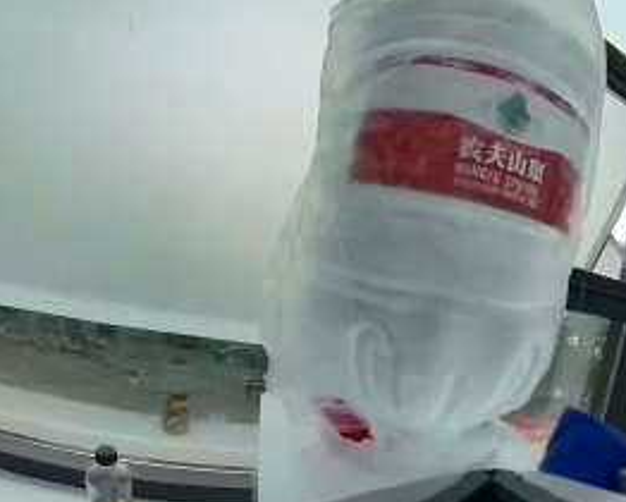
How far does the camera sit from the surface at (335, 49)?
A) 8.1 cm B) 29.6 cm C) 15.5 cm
B
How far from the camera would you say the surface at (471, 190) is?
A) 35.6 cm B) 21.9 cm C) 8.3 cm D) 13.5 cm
B
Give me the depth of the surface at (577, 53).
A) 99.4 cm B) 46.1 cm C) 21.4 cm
C
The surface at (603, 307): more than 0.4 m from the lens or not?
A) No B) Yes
B
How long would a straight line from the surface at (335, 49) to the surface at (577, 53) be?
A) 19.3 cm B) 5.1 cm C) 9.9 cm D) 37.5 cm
A
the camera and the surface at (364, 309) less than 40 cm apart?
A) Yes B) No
A
